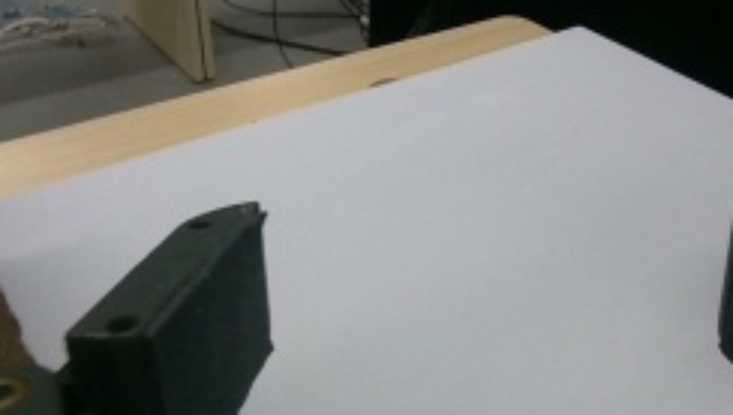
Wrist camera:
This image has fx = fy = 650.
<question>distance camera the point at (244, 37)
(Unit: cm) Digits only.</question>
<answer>200</answer>
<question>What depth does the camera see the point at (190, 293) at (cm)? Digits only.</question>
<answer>8</answer>
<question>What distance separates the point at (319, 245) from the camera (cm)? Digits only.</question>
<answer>40</answer>
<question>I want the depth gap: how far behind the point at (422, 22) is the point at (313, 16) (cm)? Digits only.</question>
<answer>56</answer>
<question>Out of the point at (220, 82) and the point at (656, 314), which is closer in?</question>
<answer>point at (656, 314)</answer>
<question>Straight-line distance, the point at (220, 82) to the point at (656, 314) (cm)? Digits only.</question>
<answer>159</answer>
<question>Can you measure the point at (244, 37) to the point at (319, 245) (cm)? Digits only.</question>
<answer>173</answer>
